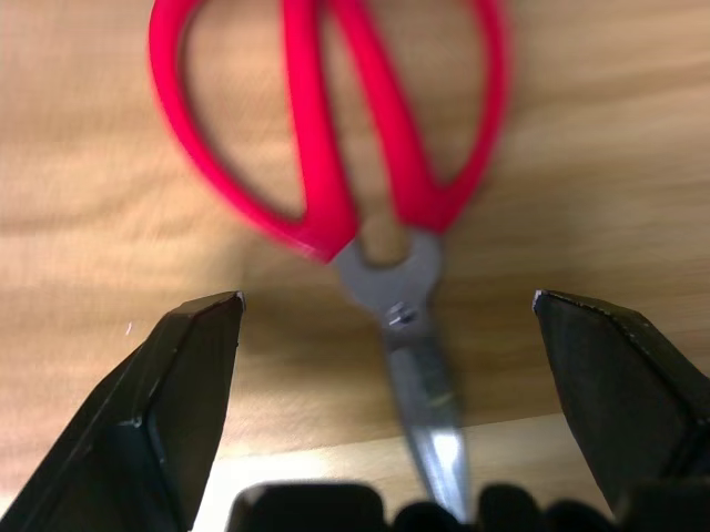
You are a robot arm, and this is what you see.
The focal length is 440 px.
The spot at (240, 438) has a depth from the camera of 10.6 cm.
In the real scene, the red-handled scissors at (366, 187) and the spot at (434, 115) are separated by 2.6 cm, point to point.
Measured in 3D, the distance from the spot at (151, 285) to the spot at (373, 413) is 6.4 cm.
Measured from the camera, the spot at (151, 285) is 11.1 cm away.
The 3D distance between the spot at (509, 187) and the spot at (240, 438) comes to 9.2 cm.
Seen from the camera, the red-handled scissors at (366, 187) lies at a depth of 11.2 cm.
